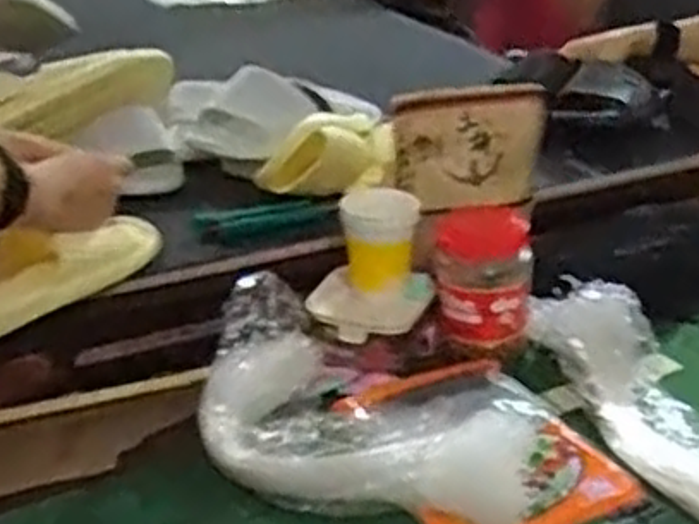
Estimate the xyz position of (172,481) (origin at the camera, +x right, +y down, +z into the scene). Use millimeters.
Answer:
(-138, 175, 865)

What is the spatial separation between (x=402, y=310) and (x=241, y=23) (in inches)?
46.94

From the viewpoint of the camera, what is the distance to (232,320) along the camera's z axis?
0.975 meters

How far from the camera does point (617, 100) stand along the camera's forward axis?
122.1cm

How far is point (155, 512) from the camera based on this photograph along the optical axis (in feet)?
2.720

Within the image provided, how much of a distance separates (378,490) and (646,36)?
0.773 meters

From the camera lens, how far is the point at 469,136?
106.4 centimetres

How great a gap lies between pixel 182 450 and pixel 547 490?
1.002ft

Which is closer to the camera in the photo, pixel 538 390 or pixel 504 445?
pixel 504 445

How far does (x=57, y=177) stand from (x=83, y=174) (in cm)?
2.3

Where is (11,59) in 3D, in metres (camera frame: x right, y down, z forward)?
(-0.393, -0.238, 1.332)

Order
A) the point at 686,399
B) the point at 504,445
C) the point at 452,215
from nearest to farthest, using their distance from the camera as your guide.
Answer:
the point at 504,445 < the point at 686,399 < the point at 452,215

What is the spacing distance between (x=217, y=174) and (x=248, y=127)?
8.1cm

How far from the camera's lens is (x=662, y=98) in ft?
4.163

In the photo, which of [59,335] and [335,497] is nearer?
[335,497]

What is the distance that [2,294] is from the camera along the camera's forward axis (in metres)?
0.940

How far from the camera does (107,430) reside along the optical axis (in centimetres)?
95.7

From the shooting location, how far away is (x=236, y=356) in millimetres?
958

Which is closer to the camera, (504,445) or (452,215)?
(504,445)

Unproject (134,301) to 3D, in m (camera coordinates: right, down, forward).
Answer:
(-0.191, 0.036, 0.996)

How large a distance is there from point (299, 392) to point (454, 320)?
15.9 centimetres

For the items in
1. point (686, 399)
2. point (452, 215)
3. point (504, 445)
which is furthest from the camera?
point (452, 215)

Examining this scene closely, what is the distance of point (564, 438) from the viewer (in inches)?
34.63
